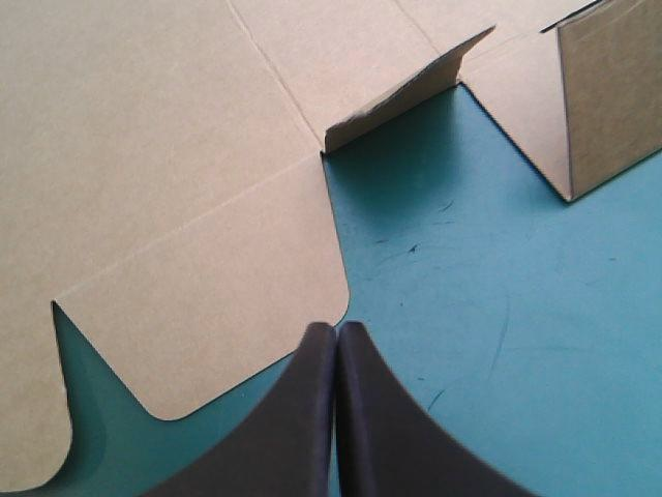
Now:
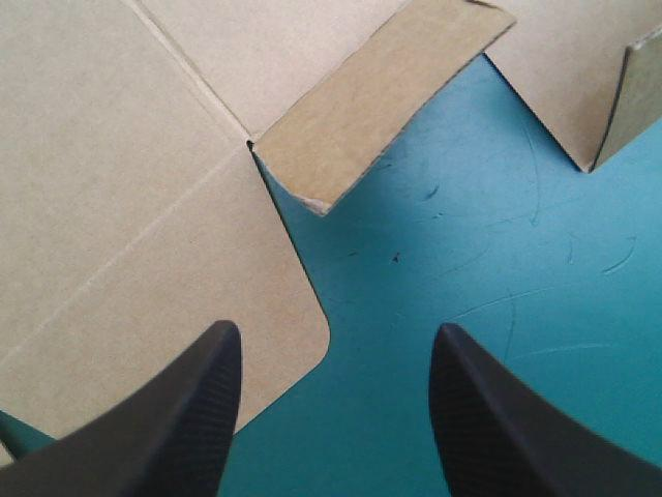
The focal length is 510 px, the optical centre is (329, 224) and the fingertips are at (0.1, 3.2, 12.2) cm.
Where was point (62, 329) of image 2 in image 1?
[146, 261]
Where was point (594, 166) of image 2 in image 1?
[573, 192]
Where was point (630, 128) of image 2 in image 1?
[590, 146]
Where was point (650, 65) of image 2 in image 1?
[581, 57]
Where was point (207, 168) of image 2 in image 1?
[285, 162]
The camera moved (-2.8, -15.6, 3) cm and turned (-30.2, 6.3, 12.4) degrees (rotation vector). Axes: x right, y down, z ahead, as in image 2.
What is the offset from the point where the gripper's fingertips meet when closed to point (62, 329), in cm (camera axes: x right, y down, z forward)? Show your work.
In image 1: (146, 261)
Lens distortion: small
Without the rotation = (146, 261) rotated by (30.2, -6.3, -12.4) degrees = (42, 26)
Shift in y = 26 - 329 = -303 px
Pixels from centre = 26 - 224 = -198 px
Depth = (focal length × move down - pixels from centre × move ahead) / shift = (510 × (-15.6) - (-198) × 3) / (-303) = (-7956 - (-594)) / (-303) = -7362 / (-303) = 24.3 cm
Right of the camera = (x - centre x) × depth / focal length = (62 - 329) × 24.3 / 510 = -12.7 cm
Down from the camera = (y - centre y) × depth / focal length = (329 - 224) × 24.3 / 510 = 5.0 cm
From the fingertips = (right, down, depth) - fingertips = (-12.7, 5.0, 24.3) - (0.1, 3.2, 12.2) = (-12.8, 1.8, 12.1) cm
If I closed now, would that point be between the fingertips? no
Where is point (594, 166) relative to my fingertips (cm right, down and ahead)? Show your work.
In image 1: (573, 192)
Lens distortion: small
Without the rotation = (573, 192) rotated by (30.2, -6.3, -12.4) degrees = (506, -166)
Shift in y = -166 - 166 = -332 px
Pixels from centre = -166 - 224 = -390 px
Depth = (focal length × move down - pixels from centre × move ahead) / shift = (510 × (-15.6) - (-390) × 3) / (-332) = (-7956 - (-1170)) / (-332) = -6786 / (-332) = 20.4 cm
Right of the camera ≈ 10.4 cm
Down from the camera ≈ -2.3 cm
From the fingertips = (right, down, depth) - fingertips = (10.4, -2.3, 20.4) - (0.1, 3.2, 12.2) = (10.3, -5.5, 8.2) cm
If I closed now, would that point be between the fingertips? no
